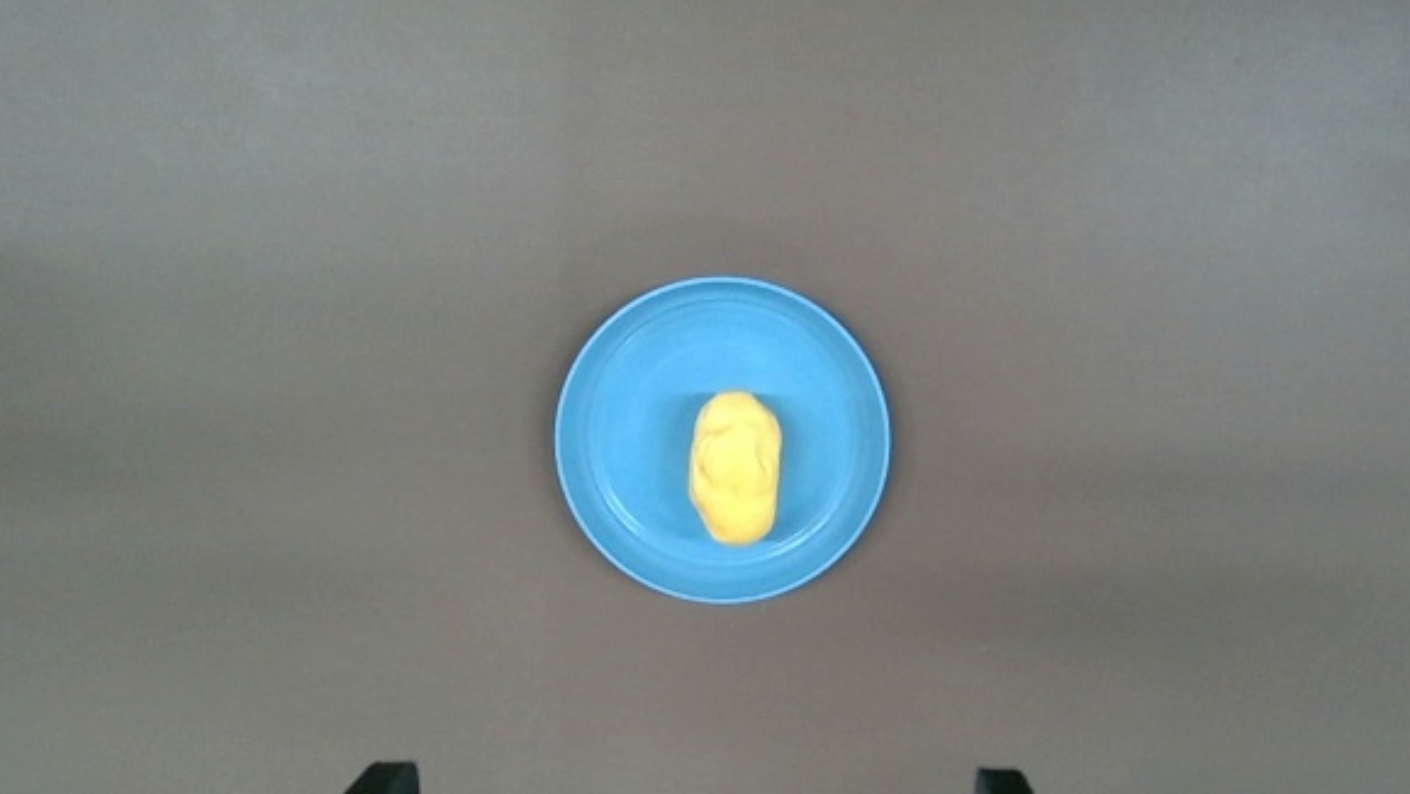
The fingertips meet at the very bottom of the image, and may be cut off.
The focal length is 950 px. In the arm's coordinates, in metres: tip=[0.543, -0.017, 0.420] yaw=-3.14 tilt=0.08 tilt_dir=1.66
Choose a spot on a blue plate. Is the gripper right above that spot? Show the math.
Blue plate: at (695, 339)
Where the gripper would land: (737, 423)
Error right in the image ≈ -0.025 m
Error up in the image ≈ 0.044 m
Image right, in the arm's axes = (cos(yaw), sin(yaw)) = (cos(-3.14), sin(-3.14)) = (-1.000, -0.002)
Image up, in the arm's axes = (-sin(yaw), cos(yaw)) = (0.002, -1.000)
Move = error right · image right + error up · image up = -0.025 · (-1.000, -0.002) + 0.044 · (0.002, -1.000) = (0.025, -0.044) m
New position = tip + move = (0.543, -0.017) + (0.025, -0.044) = (0.568, -0.061) m
Length of the move = √(0.025² + (-0.044)²) = 0.051 m
Lined up (within 0.02 m)? 0.051 ≥ 0.02, so no
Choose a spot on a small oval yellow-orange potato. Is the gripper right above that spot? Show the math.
Small oval yellow-orange potato: at (739, 437)
Where the gripper would land: (737, 423)
Error right in the image ≈ 0.001 m
Error up in the image ≈ -0.007 m
Image right, in the arm's axes = (cos(yaw), sin(yaw)) = (cos(-3.14), sin(-3.14)) = (-1.000, -0.002)
Image up, in the arm's axes = (-sin(yaw), cos(yaw)) = (0.002, -1.000)
Move = error right · image right + error up · image up = 0.001 · (-1.000, -0.002) + (-0.007) · (0.002, -1.000) = (-0.001, 0.007) m
New position = tip + move = (0.543, -0.017) + (-0.001, 0.007) = (0.542, -0.010) m
Length of the move = √((-0.001)² + 0.007²) = 0.007 m
Lined up (within 0.02 m)? 0.007 < 0.02, so yes
